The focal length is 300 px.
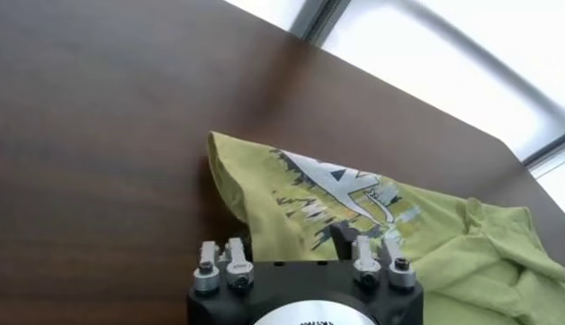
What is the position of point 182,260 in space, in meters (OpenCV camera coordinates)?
(-0.069, 0.068, 0.203)

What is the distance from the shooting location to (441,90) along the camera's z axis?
0.741 m

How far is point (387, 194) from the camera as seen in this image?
0.336 meters

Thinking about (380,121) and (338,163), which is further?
(380,121)

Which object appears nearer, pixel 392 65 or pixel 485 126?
pixel 392 65

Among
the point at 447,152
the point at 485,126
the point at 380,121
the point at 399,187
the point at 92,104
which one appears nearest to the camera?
the point at 92,104

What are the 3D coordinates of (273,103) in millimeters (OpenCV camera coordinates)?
(-11, -72, 358)

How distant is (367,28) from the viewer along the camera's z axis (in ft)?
2.020

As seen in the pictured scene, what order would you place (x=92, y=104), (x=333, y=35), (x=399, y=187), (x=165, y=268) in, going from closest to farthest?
(x=165, y=268) → (x=92, y=104) → (x=399, y=187) → (x=333, y=35)

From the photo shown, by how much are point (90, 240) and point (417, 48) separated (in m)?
0.700

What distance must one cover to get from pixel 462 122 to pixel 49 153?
29.75 inches

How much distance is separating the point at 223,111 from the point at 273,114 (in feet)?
0.211

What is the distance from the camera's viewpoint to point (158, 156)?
24.0 cm

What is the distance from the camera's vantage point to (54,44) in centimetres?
25.1

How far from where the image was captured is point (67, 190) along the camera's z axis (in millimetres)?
192

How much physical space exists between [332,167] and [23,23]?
303 mm

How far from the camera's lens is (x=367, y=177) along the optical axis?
33.3 cm

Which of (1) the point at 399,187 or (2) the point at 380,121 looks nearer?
(1) the point at 399,187

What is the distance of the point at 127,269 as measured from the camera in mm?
184

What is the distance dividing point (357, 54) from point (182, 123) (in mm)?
513

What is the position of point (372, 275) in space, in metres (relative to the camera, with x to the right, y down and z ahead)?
(0.047, 0.060, 0.155)

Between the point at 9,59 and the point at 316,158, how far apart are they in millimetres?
280

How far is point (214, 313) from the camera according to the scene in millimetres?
138
